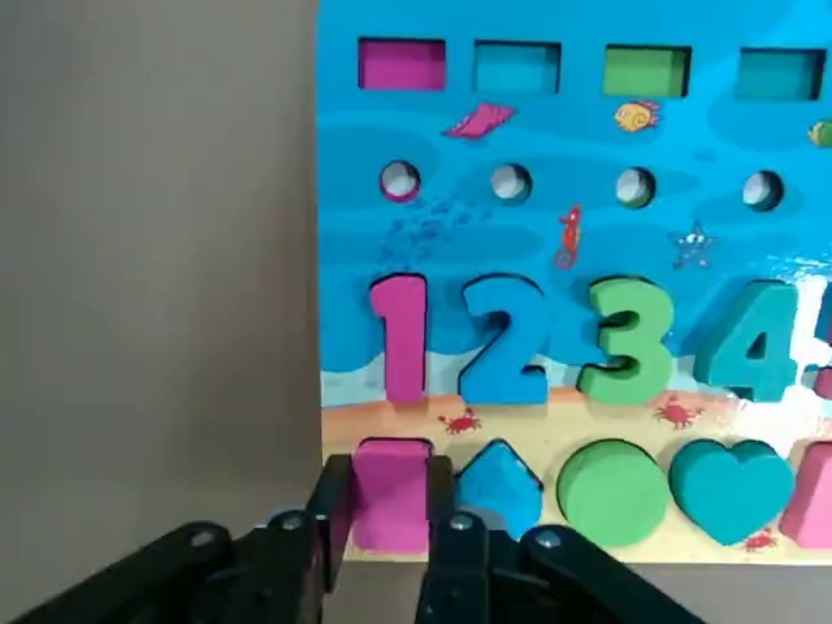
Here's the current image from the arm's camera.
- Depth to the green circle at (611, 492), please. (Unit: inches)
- It's 6.2 in away.
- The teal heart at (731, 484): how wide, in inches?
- I'd say 1.4 in.
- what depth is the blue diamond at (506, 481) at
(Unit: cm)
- The camera is 15.8 cm from the blue diamond at (506, 481).
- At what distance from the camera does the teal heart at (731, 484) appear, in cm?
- About 15.7 cm.
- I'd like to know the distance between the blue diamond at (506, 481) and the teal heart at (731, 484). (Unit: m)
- That's roughly 0.071 m.
